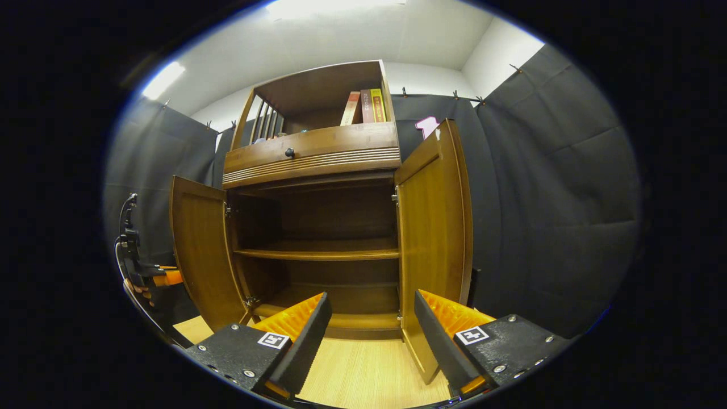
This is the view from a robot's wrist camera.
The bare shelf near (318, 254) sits 50.0 cm from the camera.
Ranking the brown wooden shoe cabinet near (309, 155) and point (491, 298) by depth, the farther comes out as point (491, 298).
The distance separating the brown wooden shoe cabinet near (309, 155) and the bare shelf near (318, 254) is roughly 31.2 cm.
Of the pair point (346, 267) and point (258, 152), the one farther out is point (346, 267).
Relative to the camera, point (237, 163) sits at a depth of 45.6 cm.
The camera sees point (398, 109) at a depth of 100.6 cm.
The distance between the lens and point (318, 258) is 47.3 cm.
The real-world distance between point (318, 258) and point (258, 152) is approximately 40.1 cm.
